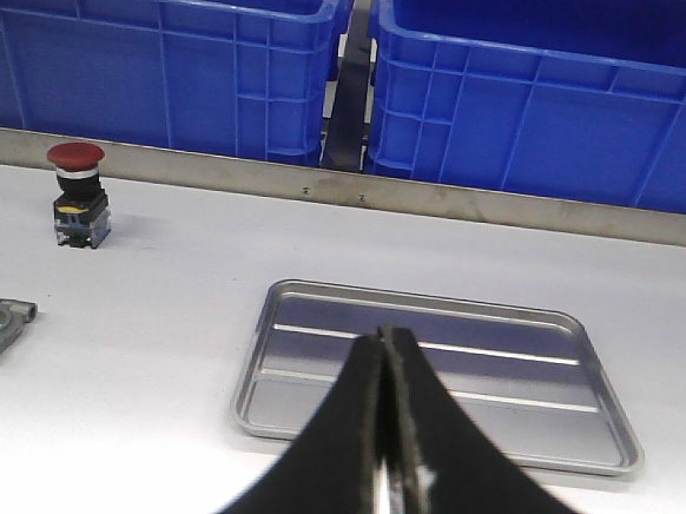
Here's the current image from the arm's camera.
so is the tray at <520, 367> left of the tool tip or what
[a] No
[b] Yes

[a]

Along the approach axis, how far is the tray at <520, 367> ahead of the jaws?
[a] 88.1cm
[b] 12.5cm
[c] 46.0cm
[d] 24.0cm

[d]

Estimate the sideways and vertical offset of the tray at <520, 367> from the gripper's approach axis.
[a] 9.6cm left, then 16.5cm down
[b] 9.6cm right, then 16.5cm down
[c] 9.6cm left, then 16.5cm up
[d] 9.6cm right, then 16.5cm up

[b]

